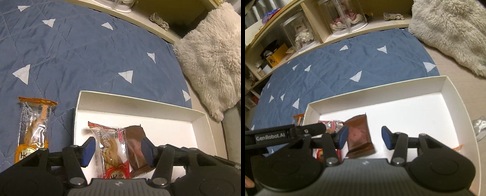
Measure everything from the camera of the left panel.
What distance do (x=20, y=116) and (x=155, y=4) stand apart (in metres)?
0.774

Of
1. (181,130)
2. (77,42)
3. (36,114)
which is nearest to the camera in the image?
(36,114)

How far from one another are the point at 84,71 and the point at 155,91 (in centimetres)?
17.3

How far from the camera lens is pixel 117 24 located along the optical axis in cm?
40.0

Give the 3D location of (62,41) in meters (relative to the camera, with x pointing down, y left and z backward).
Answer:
(-0.125, 0.125, -0.269)

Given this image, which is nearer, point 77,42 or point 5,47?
point 5,47

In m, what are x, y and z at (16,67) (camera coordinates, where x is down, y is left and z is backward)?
(-0.058, 0.184, -0.195)

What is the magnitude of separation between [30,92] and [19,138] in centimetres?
7.8

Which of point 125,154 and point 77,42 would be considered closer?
point 125,154

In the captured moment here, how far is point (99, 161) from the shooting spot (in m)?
0.179

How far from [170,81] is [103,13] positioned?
0.303 metres

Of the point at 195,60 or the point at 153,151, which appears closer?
the point at 153,151

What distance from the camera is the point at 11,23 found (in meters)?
0.217

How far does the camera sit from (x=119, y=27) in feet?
1.307

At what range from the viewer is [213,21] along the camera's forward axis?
0.381 metres

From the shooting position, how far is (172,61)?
454 mm

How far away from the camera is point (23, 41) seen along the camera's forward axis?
22.0 cm

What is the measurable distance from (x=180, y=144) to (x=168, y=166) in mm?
263

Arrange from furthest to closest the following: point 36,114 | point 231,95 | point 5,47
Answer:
1. point 231,95
2. point 5,47
3. point 36,114

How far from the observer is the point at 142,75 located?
1.115ft

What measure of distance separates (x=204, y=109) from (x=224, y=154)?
218 millimetres

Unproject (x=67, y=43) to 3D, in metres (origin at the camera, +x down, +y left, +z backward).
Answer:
(-0.120, 0.114, -0.274)

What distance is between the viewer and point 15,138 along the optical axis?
15.5cm
